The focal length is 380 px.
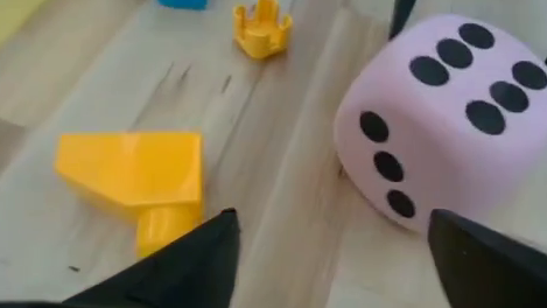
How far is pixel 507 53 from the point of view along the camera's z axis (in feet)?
0.53

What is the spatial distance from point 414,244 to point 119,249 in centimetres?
15.0

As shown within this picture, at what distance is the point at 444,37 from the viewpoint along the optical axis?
16.3 centimetres

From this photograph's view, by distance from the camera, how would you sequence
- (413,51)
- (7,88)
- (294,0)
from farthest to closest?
1. (294,0)
2. (7,88)
3. (413,51)

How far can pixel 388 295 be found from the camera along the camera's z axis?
0.18 m

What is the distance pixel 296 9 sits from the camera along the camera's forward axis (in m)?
0.29

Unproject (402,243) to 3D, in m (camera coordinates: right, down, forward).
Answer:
(0.070, 0.048, 0.197)

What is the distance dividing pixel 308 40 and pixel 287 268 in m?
0.16

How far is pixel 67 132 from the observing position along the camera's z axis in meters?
0.22

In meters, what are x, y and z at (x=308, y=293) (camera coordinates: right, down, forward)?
(0.017, 0.068, 0.181)

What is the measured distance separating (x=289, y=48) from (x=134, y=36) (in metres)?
0.10

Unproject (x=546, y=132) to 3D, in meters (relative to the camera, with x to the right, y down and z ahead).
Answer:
(0.109, -0.009, 0.141)

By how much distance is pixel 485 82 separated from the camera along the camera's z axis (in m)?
0.15

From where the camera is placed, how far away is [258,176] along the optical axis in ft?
0.69

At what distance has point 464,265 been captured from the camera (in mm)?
83

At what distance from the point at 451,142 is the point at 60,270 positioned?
179 millimetres

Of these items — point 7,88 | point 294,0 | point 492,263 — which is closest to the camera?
point 492,263

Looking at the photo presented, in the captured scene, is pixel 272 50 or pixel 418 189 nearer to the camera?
pixel 418 189

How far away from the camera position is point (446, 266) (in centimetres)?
9.2

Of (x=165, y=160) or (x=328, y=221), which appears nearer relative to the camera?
(x=165, y=160)

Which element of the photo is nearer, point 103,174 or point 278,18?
point 103,174

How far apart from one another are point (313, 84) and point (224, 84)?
57 millimetres

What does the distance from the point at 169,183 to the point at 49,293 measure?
72 mm
